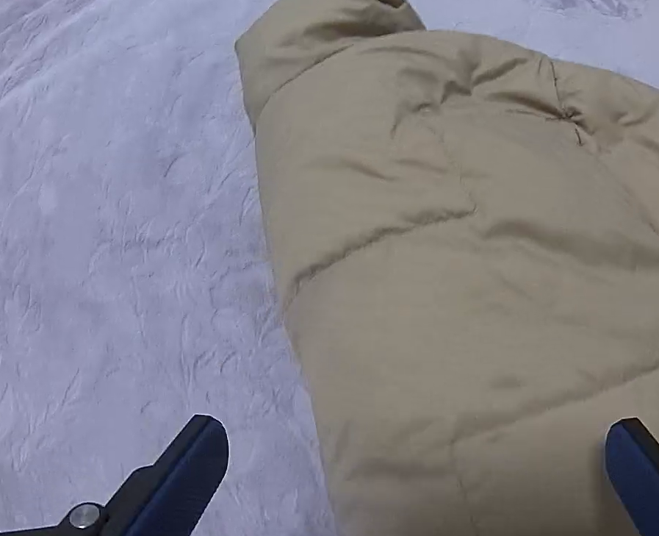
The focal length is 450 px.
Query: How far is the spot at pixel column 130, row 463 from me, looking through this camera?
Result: about 23.3 cm
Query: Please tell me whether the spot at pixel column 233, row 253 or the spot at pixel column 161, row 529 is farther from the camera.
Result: the spot at pixel column 233, row 253
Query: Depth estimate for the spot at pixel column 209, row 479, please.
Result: about 10.0 cm
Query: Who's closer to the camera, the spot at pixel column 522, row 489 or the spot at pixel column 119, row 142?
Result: the spot at pixel column 522, row 489
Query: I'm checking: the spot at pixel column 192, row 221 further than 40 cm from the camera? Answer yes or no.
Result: no
